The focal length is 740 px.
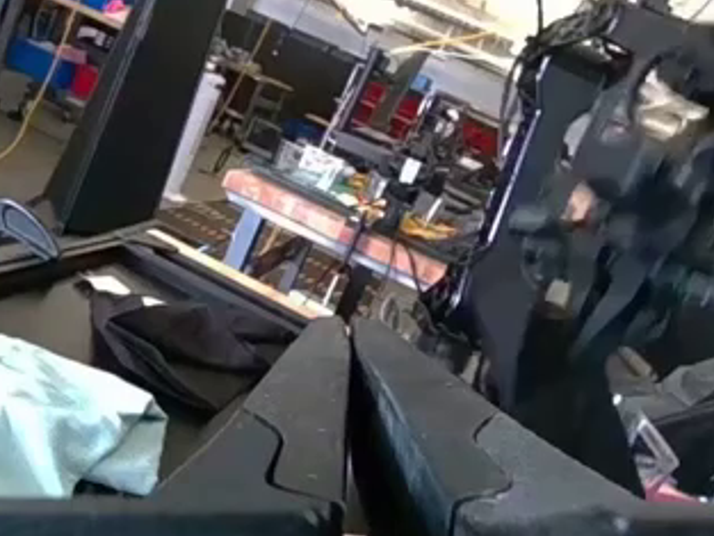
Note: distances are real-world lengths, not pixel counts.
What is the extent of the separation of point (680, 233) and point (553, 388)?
12.0 centimetres

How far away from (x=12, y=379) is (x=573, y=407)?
0.34m

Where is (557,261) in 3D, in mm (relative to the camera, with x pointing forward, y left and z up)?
(493, -128, 5)

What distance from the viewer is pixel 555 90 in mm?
715

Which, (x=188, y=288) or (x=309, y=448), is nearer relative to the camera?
(x=309, y=448)

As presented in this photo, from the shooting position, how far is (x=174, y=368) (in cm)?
59.6

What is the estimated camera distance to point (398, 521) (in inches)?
3.10

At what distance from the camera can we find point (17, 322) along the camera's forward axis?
571 mm

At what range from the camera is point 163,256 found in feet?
2.87

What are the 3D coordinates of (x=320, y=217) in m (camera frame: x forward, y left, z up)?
(2.083, 0.108, 0.143)

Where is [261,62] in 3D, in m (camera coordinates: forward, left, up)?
(5.089, 0.682, 1.445)

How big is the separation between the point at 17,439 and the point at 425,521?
1.265ft

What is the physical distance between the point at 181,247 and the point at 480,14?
15.120 feet

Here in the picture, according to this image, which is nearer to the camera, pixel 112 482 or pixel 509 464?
pixel 509 464

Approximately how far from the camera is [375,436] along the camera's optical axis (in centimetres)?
8.7

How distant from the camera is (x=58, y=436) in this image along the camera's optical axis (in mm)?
410

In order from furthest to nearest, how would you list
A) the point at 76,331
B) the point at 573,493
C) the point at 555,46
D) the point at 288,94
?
1. the point at 288,94
2. the point at 555,46
3. the point at 76,331
4. the point at 573,493

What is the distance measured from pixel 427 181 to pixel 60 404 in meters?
1.91

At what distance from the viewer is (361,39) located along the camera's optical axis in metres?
5.09

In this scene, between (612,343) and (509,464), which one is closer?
(509,464)

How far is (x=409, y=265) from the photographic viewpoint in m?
2.02

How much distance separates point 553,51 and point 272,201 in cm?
144.2

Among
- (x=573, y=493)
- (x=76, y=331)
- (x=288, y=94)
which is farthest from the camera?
(x=288, y=94)
